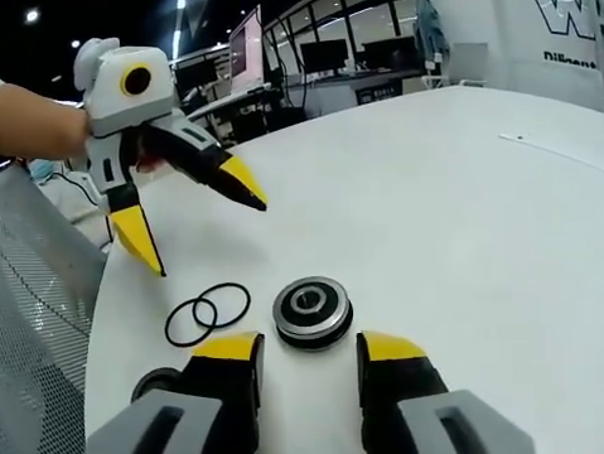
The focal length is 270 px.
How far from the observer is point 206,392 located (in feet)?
0.213

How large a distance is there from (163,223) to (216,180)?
0.170 m

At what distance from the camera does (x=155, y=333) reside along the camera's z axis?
0.164 m

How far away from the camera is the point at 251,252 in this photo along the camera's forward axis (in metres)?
0.226

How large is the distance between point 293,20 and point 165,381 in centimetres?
513.2

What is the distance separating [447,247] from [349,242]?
7.5cm

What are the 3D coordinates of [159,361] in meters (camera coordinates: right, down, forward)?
(-0.093, 0.090, 0.142)

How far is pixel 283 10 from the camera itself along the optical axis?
3.377 meters

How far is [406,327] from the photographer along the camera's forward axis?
132 mm

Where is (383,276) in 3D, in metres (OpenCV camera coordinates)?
(0.054, 0.033, 0.169)

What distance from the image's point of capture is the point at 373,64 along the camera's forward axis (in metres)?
2.199

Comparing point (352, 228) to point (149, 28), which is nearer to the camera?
point (352, 228)

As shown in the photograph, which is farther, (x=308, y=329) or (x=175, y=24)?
(x=175, y=24)

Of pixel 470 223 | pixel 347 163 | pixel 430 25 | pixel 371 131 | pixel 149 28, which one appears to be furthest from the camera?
pixel 149 28

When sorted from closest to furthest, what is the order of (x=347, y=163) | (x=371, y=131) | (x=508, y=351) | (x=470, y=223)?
1. (x=508, y=351)
2. (x=470, y=223)
3. (x=347, y=163)
4. (x=371, y=131)

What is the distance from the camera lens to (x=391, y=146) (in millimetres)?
372

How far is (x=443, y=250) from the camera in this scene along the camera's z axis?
0.567 ft

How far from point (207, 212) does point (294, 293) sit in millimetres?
211

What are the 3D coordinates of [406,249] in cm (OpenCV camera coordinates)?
(7.6, 1.7, 18.5)

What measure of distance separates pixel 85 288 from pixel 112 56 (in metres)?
0.236

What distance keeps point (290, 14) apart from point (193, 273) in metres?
4.970

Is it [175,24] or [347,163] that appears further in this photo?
[175,24]

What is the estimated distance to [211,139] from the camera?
20.9 cm
